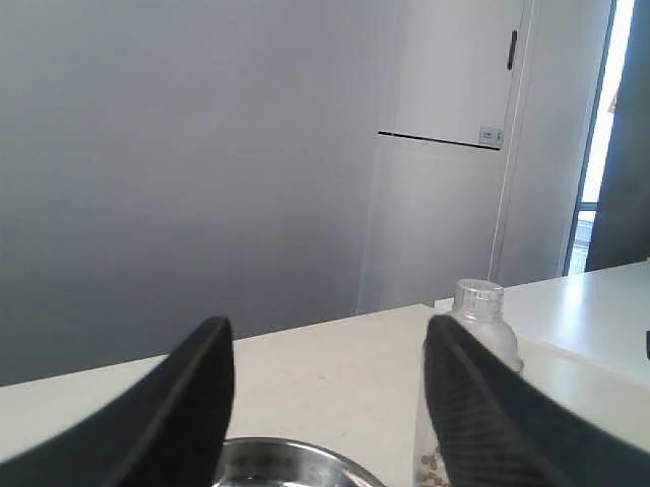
Along the camera's viewing axis, point x=203, y=415 is 4 inches out.
As the crow flies, point x=44, y=463 to point x=284, y=430 is 21 inches.
From the lens, point x=547, y=405 is about 3 inches away.
Measured from the camera, the closer of point x=509, y=374 and point x=601, y=443 is point x=601, y=443.
Point x=284, y=430 is at a depth of 22 inches.
